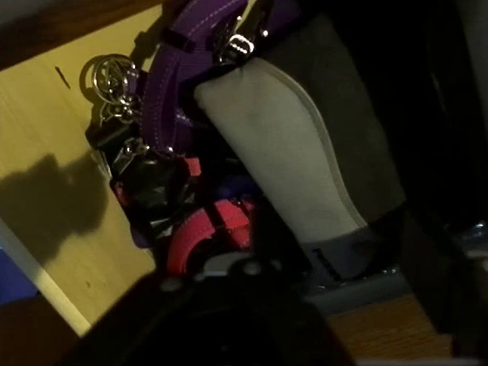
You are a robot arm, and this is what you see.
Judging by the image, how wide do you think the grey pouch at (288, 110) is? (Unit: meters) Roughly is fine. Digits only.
0.09
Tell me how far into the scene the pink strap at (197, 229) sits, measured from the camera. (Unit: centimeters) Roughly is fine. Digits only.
42
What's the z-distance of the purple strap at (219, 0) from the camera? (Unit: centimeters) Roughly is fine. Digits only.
34
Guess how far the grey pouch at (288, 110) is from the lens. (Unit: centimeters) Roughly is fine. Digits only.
35
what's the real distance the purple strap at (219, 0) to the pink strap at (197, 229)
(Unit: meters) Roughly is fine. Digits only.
0.17
